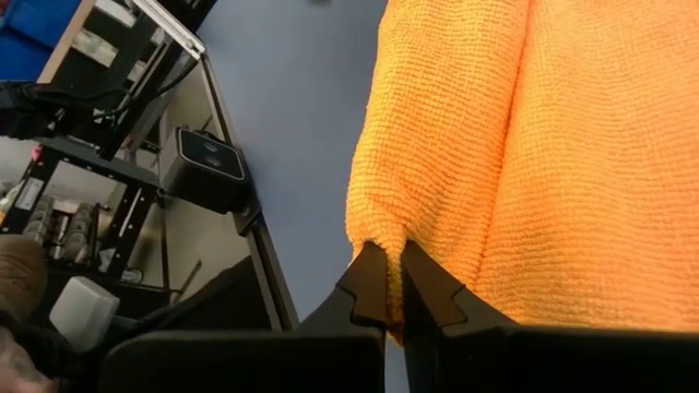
Query: Does the gap between the lens and the spot at <182, 155> exceed 40 cm?
Result: No.
Query: Say how far the spot at <296, 187> is from the spot at <634, 45>. (in centimetres) Tell me briefly.
Result: approx 17.4 cm
Query: Distance, the spot at <559, 289> to the spot at <182, 155> (centimetres)? Tell me briefly.
Result: Close to 20.7 cm.
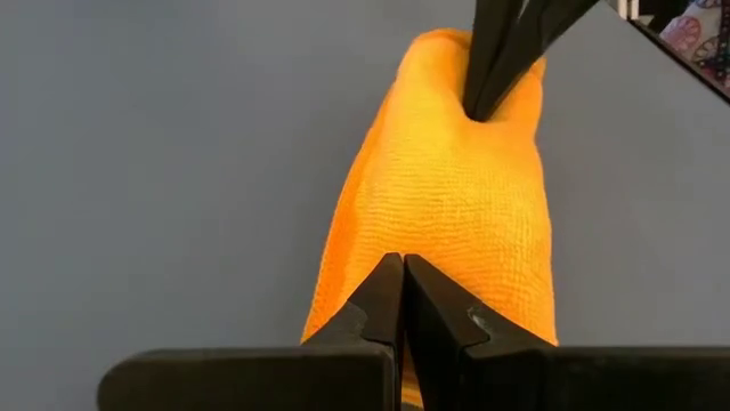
Query: Does the gap between the lens and the spot at <592, 276> exceed 7 cm?
Result: Yes.
Query: Say how far the spot at <34, 33> is from the spot at <463, 208>. (in centimetres) Tell me briefly.
Result: approx 24.5 cm
Query: Distance, the spot at <592, 276> to the spot at <593, 232> (centimetres)? Tell me briefly.
Result: Close to 2.5 cm.
